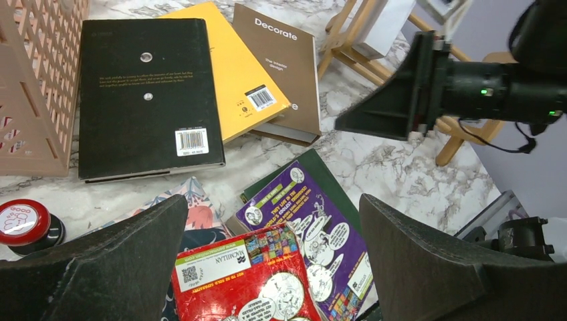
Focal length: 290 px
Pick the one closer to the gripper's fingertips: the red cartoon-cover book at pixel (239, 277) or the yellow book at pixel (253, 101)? red cartoon-cover book
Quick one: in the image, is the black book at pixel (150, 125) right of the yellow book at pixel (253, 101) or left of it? left
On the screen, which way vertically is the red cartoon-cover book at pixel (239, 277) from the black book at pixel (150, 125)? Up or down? down
